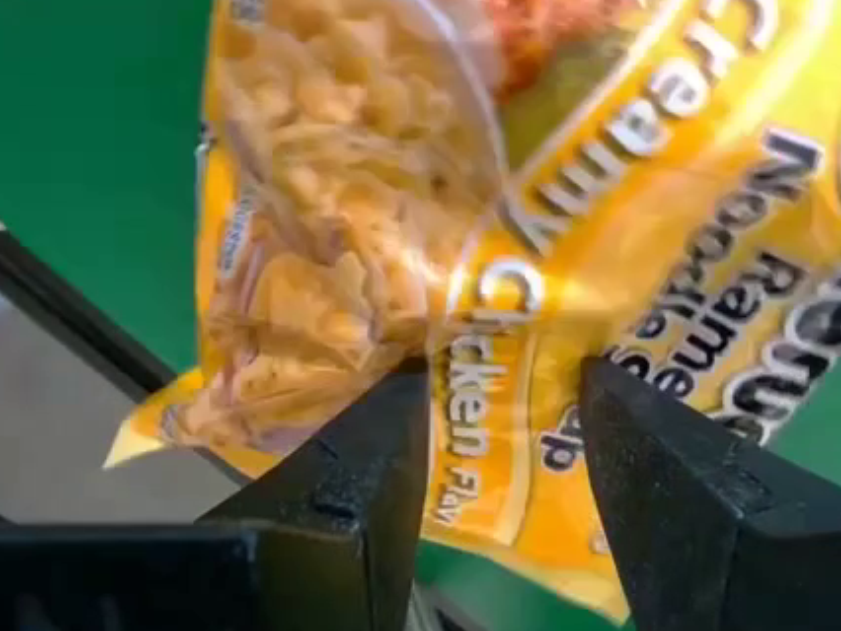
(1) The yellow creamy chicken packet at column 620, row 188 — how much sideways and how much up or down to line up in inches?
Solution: 0.4 in right, 1.5 in up
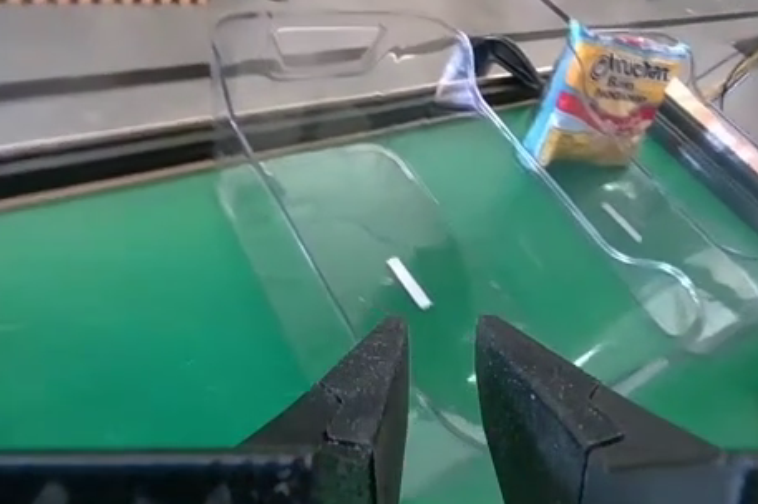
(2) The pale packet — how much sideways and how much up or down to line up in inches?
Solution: 6.1 in right, 0.9 in up
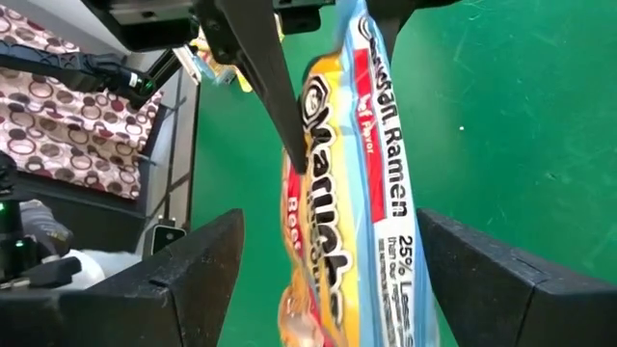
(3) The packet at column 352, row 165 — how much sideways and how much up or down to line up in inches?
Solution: 0.2 in right, 0.9 in up
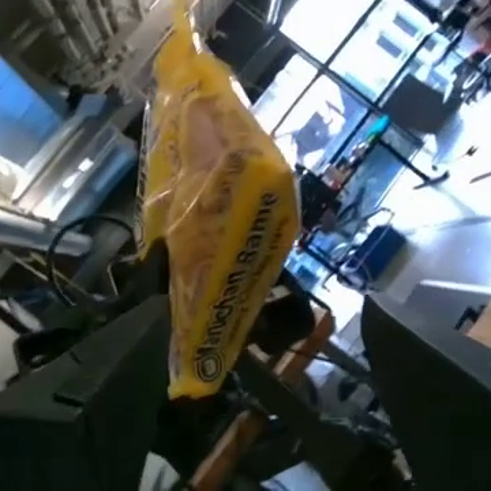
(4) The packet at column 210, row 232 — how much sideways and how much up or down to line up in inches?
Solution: 0.8 in left, 0.2 in up
